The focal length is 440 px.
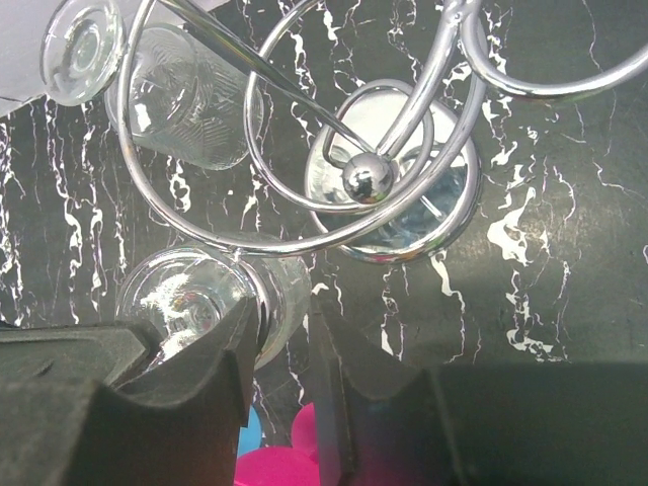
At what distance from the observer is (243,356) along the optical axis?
0.355 feet

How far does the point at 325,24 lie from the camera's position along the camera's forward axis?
0.405 metres

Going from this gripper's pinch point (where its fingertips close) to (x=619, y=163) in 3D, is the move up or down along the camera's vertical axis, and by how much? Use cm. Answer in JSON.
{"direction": "up", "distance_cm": 7.5}

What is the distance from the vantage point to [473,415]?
3.3 cm

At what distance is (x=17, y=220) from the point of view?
0.556 m

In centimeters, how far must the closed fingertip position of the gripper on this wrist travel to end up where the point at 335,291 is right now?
25.0

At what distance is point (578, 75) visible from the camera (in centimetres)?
33.4

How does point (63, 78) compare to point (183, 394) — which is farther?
point (63, 78)

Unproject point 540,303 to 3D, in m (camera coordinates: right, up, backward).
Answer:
(0.160, -0.045, -0.339)

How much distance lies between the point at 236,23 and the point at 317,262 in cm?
25.8

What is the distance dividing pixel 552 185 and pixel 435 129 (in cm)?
9.5

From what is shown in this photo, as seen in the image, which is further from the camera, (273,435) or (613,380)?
(273,435)

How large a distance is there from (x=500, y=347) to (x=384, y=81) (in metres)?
0.237

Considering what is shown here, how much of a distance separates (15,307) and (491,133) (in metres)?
0.605

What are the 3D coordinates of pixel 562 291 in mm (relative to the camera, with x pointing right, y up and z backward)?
(173, -35, -335)

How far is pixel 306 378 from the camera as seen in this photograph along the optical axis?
1.324 ft

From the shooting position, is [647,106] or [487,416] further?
[647,106]

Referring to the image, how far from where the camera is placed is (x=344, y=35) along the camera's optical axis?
398 millimetres

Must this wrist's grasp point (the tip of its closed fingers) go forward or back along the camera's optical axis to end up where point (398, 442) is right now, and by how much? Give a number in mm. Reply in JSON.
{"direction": "back", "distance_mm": 101}

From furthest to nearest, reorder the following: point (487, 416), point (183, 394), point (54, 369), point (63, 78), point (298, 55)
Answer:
point (298, 55), point (63, 78), point (54, 369), point (183, 394), point (487, 416)

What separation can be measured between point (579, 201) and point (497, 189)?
5.5 centimetres

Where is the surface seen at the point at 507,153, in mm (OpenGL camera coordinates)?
(140, 69, -350)

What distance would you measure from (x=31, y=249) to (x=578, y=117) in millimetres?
614

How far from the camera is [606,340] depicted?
1.063ft

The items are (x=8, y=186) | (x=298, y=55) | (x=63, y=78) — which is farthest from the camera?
(x=8, y=186)

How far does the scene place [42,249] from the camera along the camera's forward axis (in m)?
0.537

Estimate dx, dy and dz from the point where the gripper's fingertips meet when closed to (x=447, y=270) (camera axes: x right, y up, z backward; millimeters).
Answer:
(119, -3, -215)
